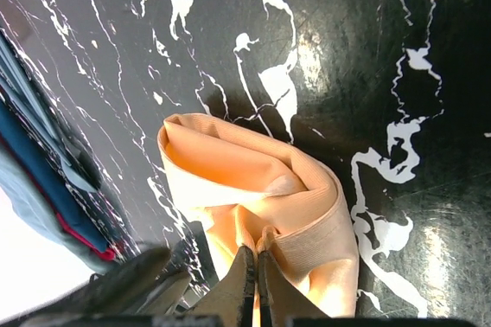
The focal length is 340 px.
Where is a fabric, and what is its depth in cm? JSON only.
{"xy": [258, 194], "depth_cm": 12.2}
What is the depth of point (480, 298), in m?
0.109
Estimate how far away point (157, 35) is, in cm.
13.7
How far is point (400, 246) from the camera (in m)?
0.119
